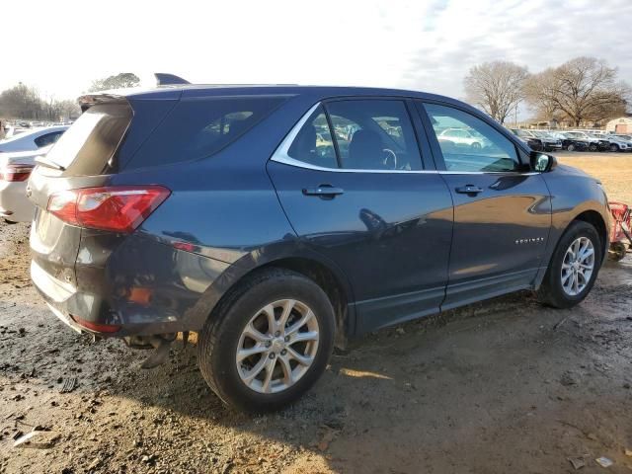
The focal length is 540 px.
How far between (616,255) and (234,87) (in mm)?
5336

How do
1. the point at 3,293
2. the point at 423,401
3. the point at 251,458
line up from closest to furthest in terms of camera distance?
the point at 251,458 < the point at 423,401 < the point at 3,293

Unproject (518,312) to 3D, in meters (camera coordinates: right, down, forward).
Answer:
(1.77, 0.66, 4.71)

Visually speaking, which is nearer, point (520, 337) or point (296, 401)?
point (296, 401)

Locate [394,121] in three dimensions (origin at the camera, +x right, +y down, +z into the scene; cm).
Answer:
(53, -77, 363)

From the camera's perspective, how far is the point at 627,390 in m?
3.41

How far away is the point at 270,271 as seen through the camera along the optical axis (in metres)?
2.93

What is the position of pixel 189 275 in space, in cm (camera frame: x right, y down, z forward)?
(-62, 19, 265)

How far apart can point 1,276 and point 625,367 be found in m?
5.82

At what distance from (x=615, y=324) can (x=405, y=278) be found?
2.18 metres

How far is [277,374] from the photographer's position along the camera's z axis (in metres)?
3.11

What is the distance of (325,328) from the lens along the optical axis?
3146mm

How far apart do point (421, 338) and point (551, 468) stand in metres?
1.58

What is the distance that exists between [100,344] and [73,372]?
0.42 metres

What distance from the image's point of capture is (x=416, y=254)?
3.48m

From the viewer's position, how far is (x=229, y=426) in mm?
2965

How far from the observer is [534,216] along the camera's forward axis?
13.9ft

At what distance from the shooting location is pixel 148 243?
2.55m

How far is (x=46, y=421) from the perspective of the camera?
9.85ft

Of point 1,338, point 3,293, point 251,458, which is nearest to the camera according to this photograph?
point 251,458

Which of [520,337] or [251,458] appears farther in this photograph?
[520,337]

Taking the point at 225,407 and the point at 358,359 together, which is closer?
the point at 225,407

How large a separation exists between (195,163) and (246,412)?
1385 millimetres
